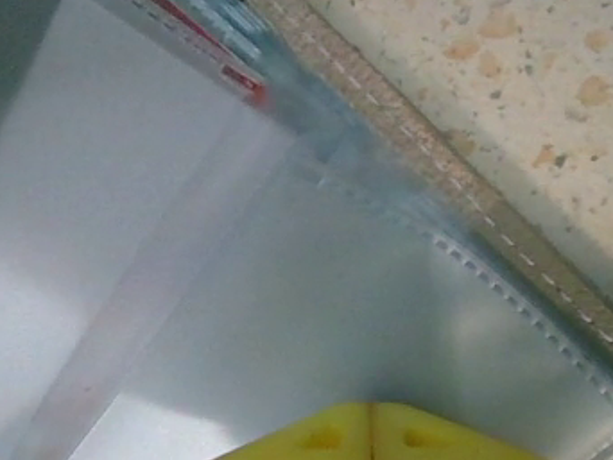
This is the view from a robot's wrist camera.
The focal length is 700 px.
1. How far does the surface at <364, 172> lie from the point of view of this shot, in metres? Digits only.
0.087
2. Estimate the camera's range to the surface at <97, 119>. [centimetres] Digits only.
9.5
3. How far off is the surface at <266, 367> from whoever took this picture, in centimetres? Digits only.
9.7
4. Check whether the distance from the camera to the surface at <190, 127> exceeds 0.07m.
yes
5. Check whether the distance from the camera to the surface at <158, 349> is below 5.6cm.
no
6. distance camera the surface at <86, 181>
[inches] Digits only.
3.9
